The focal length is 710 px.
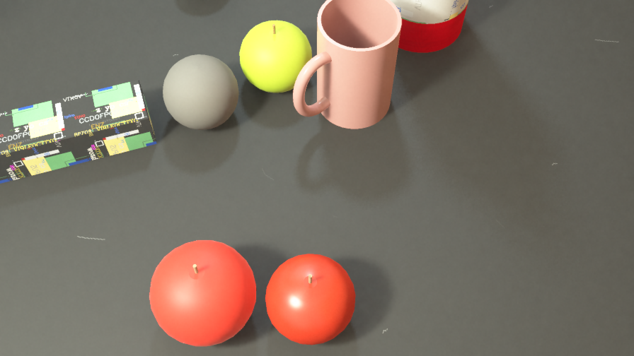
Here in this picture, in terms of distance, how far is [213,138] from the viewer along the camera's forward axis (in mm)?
648

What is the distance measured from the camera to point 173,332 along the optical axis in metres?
0.504

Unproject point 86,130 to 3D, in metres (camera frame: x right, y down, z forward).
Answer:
(-0.195, -0.041, 0.603)

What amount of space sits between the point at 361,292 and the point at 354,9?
0.243m

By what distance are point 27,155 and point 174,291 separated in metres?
0.205

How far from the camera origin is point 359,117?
2.098ft

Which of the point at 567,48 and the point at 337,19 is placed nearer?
the point at 337,19

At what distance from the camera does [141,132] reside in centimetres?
62.3

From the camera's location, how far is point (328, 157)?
0.636 meters

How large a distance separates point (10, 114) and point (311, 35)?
0.959ft

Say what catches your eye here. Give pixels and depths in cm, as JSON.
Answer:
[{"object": "ball", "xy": [200, 92], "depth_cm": 60.0}, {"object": "mug", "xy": [349, 70], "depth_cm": 58.6}]

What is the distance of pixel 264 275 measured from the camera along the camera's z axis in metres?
0.575

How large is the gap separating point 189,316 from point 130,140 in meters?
0.202

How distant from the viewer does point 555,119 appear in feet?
2.167

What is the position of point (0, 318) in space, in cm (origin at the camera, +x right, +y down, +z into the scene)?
(-24.7, 11.0, 55.5)

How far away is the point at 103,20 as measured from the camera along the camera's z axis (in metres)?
0.726

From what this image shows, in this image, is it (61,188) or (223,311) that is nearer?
(223,311)

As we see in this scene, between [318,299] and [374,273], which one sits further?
[374,273]
